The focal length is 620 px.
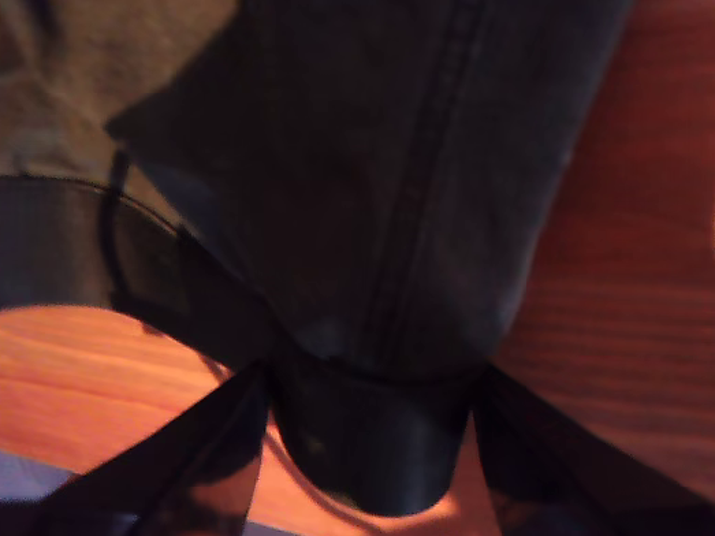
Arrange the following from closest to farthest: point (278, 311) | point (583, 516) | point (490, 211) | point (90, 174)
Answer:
point (583, 516), point (490, 211), point (278, 311), point (90, 174)

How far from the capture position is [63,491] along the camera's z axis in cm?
8.3

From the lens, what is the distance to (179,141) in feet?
0.451

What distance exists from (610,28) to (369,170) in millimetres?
45

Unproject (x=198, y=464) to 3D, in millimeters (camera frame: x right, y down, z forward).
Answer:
(-23, 28, 91)

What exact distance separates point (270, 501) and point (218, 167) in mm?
100

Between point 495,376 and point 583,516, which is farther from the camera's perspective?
point 495,376

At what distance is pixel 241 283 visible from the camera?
0.472ft

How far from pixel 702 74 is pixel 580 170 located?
2.3 centimetres

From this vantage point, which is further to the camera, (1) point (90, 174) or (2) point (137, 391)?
(2) point (137, 391)

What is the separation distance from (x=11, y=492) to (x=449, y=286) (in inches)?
8.59

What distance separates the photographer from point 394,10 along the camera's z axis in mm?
101

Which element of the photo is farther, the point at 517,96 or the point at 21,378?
the point at 21,378

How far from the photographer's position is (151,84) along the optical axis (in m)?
0.136

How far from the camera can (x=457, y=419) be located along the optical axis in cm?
12.2

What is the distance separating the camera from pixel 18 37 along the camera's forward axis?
145mm

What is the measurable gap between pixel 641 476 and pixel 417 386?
4.1 centimetres

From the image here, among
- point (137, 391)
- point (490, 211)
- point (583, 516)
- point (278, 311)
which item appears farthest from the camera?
point (137, 391)

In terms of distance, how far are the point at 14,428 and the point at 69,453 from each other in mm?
26

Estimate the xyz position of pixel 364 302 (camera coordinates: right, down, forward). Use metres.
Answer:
(0.001, 0.006, 0.116)

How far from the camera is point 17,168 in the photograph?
0.165 metres

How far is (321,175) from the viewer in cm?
12.0

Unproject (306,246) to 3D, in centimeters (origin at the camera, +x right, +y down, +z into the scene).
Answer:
(-1.0, -0.4, 12.5)
